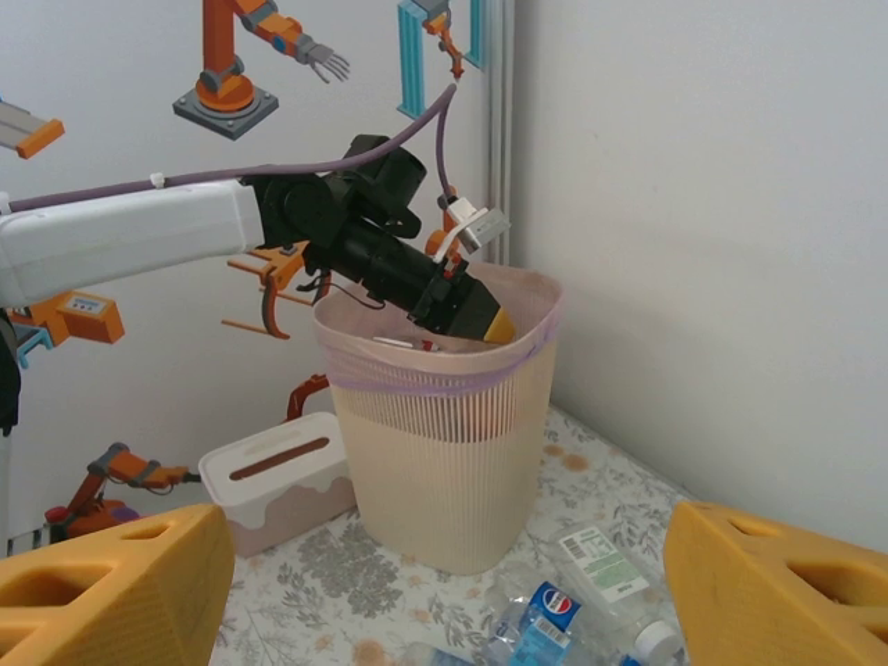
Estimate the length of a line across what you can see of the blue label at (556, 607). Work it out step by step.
Physical size ≈ 4.1 cm
Edges: (534, 593), (572, 618)
Apparent size = sqrt((572 - 534)^2 + (618 - 593)^2) = 45 px
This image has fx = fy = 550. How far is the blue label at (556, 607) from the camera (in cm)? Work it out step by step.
Depth = focal length * physical size / apparent size = 550 * 4.1 / 45 = 50.1 cm
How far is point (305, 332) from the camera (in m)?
0.83
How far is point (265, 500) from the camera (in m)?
0.64
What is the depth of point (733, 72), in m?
0.60
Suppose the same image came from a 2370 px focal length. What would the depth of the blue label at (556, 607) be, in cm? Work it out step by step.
Depth = focal length * physical size / apparent size = 2370 * 4.1 / 45 = 215.9 cm
